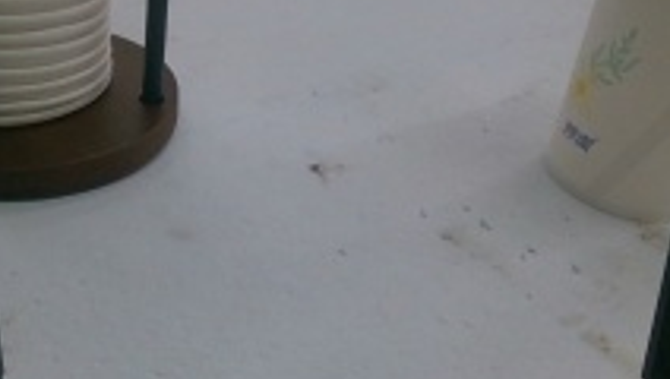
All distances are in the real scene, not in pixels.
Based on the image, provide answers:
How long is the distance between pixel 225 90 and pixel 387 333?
0.444 feet

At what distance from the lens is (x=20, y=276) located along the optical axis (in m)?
0.166

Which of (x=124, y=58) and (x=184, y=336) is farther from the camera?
(x=124, y=58)

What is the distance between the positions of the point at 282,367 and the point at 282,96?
14.2 centimetres

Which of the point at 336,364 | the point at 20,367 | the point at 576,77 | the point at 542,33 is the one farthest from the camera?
the point at 542,33

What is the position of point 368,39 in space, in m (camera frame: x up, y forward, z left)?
(0.073, 0.346, -0.015)

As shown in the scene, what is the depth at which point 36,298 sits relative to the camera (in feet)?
0.530

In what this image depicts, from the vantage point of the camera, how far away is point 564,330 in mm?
195

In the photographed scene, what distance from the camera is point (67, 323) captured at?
157 mm

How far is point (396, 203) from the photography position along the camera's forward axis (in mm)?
229

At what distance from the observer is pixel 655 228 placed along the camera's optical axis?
251mm

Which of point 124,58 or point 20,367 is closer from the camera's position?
point 20,367

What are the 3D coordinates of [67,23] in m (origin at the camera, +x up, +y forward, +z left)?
(0.049, 0.199, 0.079)

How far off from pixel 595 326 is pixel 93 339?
5.38 inches

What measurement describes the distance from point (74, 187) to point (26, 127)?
25 millimetres

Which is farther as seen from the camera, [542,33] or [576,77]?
[542,33]

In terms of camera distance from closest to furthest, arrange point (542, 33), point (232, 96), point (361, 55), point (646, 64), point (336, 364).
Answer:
point (336, 364) → point (646, 64) → point (232, 96) → point (361, 55) → point (542, 33)

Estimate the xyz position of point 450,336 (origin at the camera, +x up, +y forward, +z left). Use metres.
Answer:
(-0.039, 0.182, -0.030)

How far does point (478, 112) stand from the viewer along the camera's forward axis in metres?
0.302

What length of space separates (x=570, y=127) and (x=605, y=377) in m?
0.099

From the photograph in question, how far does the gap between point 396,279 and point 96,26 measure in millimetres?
120

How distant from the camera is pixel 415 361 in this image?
17.2 cm

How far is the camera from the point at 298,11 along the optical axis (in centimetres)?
36.2
